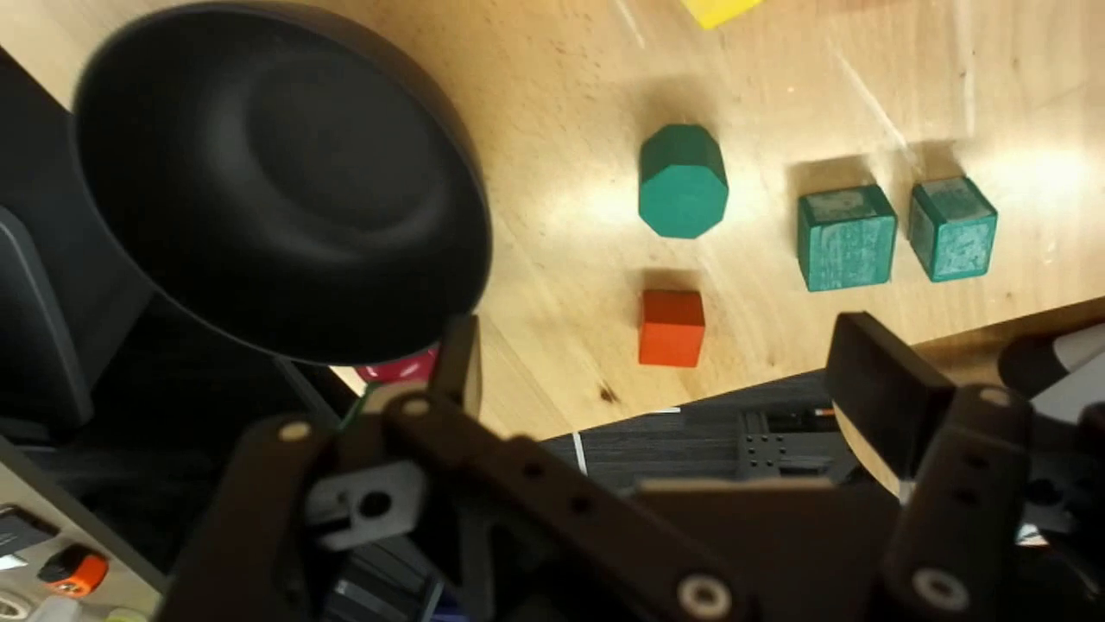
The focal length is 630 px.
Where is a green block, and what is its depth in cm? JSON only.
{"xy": [846, 217], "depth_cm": 30.8}
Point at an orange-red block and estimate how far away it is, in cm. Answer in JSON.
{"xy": [673, 318], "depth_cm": 35.5}
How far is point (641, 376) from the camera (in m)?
0.404
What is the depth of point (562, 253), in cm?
35.8
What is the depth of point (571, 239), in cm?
35.2
